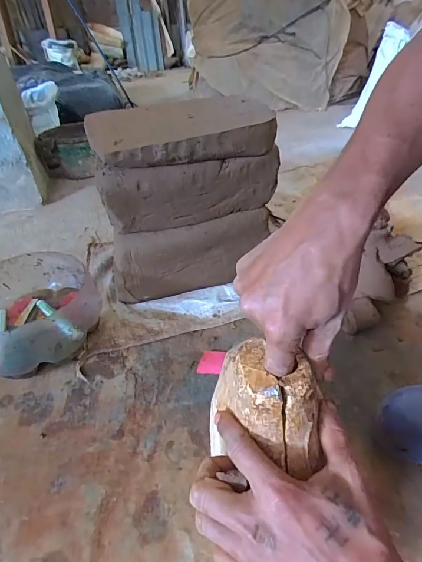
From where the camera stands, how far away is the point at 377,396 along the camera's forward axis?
1.780 feet

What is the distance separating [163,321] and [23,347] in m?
0.24

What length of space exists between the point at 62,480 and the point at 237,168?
545mm

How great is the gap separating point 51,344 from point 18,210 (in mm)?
761

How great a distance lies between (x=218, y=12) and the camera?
1888 mm

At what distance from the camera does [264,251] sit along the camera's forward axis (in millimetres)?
278

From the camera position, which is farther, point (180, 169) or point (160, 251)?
point (160, 251)

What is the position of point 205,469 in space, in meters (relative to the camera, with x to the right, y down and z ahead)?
(-0.004, 0.145, 0.267)

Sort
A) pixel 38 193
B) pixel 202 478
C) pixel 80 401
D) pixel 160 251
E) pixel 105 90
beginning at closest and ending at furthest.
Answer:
pixel 202 478 < pixel 80 401 < pixel 160 251 < pixel 38 193 < pixel 105 90

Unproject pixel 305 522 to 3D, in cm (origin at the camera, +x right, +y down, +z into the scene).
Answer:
(6.2, 15.7, 22.6)

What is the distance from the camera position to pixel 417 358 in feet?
1.95

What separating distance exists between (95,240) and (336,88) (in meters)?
1.68

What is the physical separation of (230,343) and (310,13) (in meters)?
1.91

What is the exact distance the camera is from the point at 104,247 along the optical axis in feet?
3.04

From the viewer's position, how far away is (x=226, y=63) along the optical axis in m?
2.06

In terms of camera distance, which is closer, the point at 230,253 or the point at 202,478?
the point at 202,478

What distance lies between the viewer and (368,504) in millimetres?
238

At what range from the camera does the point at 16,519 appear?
1.435 feet

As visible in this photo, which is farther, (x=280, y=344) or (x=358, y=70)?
(x=358, y=70)

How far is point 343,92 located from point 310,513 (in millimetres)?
2209

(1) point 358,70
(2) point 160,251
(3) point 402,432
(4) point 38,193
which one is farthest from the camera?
(1) point 358,70

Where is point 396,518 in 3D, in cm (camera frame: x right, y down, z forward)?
(22.5, 28.9, 42.4)

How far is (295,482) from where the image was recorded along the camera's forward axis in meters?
0.24
